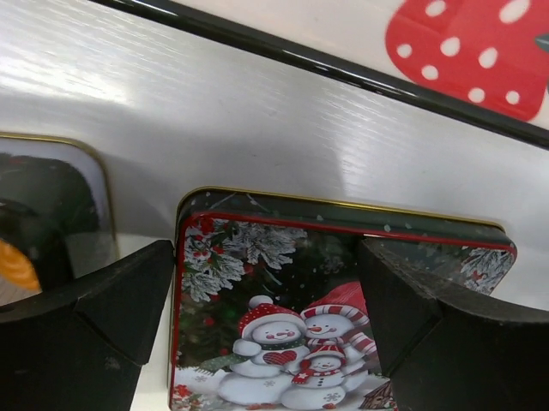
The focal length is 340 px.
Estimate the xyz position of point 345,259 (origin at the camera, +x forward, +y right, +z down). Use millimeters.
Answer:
(153, 31, 22)

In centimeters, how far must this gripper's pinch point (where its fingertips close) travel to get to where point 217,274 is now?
2.4

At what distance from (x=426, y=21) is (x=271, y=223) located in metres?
0.091

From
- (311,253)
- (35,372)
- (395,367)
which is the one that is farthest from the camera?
(311,253)

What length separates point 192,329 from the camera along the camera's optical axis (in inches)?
6.66

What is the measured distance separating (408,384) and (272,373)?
0.400 ft

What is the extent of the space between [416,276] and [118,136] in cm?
11.6

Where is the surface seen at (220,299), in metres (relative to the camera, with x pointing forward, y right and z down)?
(0.159, -0.027, 0.042)

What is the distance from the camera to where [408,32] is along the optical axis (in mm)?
113

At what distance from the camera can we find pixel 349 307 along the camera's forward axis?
0.563 ft

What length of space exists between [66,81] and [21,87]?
15mm

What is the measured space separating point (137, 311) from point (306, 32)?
4.31 inches

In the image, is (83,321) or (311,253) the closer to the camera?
(83,321)

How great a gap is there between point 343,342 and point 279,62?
5.90 inches

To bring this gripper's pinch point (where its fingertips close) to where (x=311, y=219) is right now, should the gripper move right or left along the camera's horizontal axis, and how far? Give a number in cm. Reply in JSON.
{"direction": "right", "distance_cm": 2.1}

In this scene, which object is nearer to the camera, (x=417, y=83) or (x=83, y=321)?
(x=83, y=321)

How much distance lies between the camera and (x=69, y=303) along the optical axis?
0.260 feet

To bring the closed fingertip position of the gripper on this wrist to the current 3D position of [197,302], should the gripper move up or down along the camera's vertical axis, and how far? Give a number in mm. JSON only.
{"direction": "down", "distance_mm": 28}

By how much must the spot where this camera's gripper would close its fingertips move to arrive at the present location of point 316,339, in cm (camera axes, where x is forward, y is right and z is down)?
(3.4, 2.7, 5.5)

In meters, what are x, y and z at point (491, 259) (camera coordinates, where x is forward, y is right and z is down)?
(0.164, 0.105, 0.024)

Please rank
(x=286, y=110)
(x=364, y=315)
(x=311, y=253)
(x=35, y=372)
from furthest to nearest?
(x=364, y=315) → (x=311, y=253) → (x=286, y=110) → (x=35, y=372)

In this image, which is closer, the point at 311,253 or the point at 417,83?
the point at 417,83

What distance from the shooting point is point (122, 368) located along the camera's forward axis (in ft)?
0.337

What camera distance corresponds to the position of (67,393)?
77mm

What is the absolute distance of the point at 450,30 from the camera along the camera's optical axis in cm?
11.4

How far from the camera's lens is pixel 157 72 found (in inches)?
4.57

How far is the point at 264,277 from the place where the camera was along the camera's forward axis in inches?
6.06
